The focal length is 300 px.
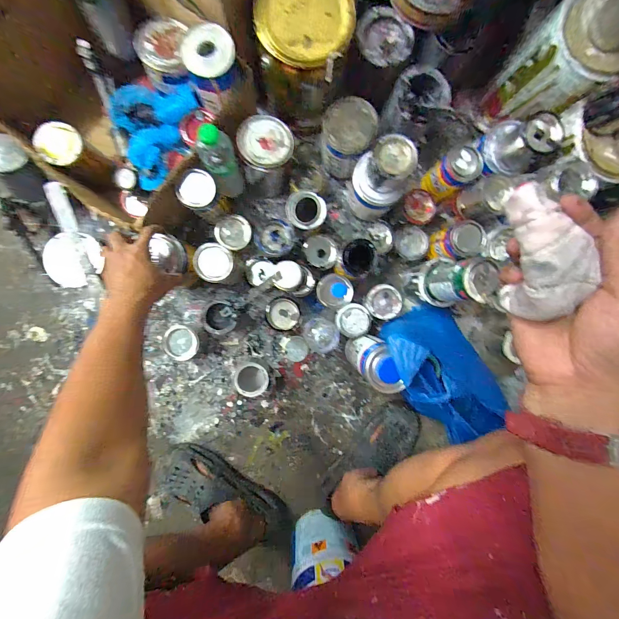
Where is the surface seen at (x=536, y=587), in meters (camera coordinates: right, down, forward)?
(0.209, 0.257, 0.273)

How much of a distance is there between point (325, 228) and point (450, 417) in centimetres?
46.2

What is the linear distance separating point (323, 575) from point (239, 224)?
26.96 inches

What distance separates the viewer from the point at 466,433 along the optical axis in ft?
1.612

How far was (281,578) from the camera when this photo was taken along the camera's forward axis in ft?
2.248

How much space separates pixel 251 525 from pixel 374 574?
0.326 m

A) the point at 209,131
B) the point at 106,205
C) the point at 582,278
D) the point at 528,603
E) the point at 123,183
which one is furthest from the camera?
the point at 106,205

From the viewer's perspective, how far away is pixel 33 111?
0.576m

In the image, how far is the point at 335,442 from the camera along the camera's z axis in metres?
0.706

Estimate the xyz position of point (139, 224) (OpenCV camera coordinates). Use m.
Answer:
(-0.302, -0.152, 0.527)

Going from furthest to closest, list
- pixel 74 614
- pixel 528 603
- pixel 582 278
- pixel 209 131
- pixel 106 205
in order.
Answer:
pixel 106 205 → pixel 209 131 → pixel 528 603 → pixel 582 278 → pixel 74 614

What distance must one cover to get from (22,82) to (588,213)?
2.893ft

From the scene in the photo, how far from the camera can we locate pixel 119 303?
0.389 meters

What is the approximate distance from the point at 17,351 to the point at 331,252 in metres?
0.737

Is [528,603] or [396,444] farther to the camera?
[396,444]

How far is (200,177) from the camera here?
0.544 m

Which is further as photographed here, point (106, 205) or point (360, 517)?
point (106, 205)

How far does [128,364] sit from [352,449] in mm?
526

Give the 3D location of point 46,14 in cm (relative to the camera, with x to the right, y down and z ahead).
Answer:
(-47.0, -52.8, 52.9)

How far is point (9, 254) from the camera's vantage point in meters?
0.646

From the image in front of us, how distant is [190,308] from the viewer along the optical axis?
0.679m

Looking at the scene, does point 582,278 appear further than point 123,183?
No

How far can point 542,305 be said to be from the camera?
21.9cm
